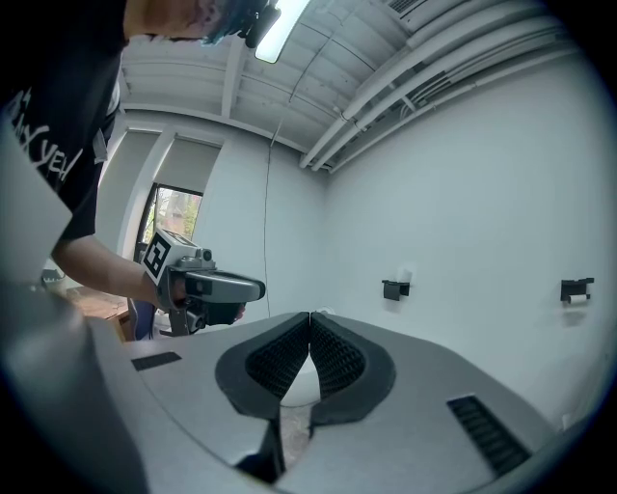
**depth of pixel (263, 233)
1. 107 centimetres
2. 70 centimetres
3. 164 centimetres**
3

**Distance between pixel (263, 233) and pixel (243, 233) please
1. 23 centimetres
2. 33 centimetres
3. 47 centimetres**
1

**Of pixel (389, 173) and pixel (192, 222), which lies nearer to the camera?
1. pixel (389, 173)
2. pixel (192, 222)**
1

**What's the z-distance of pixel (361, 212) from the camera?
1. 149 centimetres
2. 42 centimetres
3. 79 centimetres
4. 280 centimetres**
1

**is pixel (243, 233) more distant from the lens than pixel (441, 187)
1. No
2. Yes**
2

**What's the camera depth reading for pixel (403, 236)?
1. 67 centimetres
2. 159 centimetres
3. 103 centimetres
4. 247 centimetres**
3

